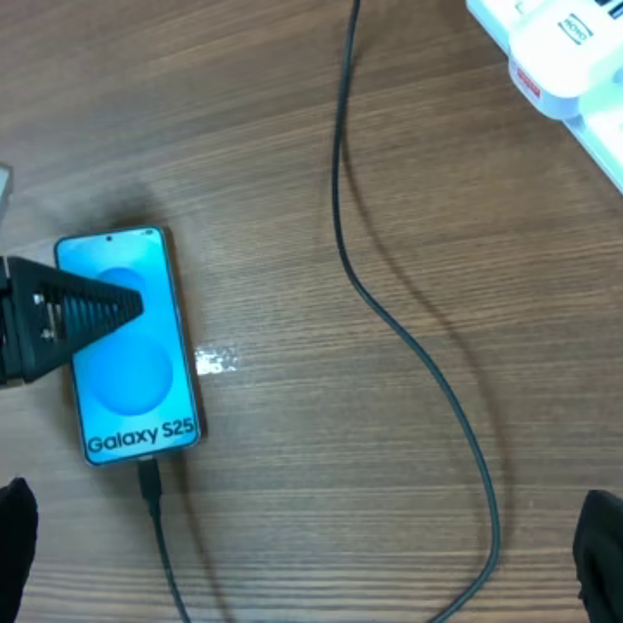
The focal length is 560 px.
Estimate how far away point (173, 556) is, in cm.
34.9
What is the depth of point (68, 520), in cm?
37.5
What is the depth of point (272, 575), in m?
0.329
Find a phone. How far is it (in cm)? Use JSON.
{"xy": [132, 372], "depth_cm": 35.0}
